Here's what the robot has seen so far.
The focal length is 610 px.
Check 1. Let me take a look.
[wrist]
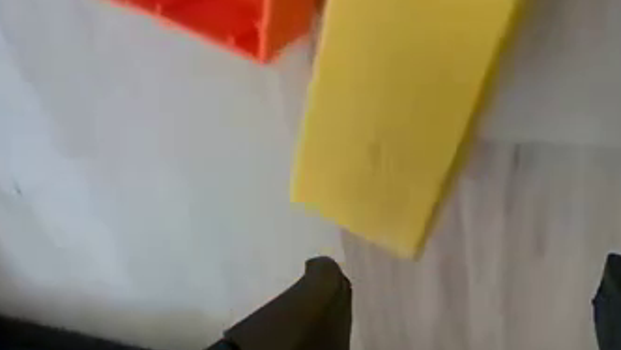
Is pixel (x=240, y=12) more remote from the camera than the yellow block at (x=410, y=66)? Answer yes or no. yes
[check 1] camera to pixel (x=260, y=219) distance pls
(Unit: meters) 0.180
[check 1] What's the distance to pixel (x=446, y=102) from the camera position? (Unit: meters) 0.099
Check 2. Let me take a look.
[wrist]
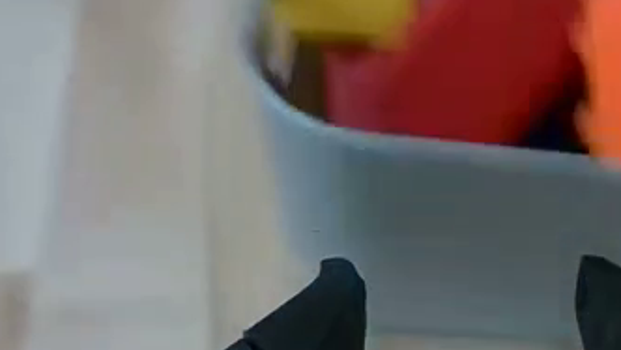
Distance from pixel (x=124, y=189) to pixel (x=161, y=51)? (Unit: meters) 0.064
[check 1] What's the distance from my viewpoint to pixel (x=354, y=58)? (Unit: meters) 0.103
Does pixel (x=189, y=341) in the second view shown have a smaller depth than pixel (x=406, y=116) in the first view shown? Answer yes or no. no
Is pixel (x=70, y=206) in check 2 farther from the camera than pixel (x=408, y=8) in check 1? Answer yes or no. yes
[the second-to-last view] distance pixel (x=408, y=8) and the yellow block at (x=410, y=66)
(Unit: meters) 0.010
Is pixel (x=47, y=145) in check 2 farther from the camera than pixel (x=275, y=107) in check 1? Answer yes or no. yes
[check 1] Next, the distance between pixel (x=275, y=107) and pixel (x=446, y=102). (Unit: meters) 0.062
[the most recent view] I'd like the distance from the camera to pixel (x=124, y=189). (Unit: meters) 0.192
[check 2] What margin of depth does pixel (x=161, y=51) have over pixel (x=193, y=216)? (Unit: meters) 0.046
